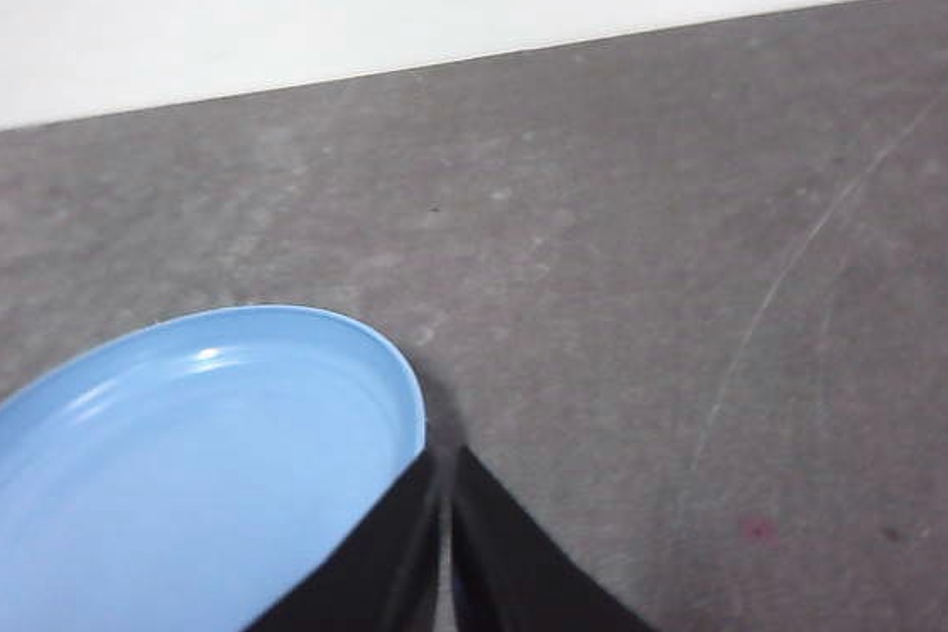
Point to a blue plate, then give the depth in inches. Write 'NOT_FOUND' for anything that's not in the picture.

(159,516), 11.5 inches

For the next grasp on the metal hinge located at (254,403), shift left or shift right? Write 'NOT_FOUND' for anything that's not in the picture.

NOT_FOUND

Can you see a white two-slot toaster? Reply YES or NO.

NO.

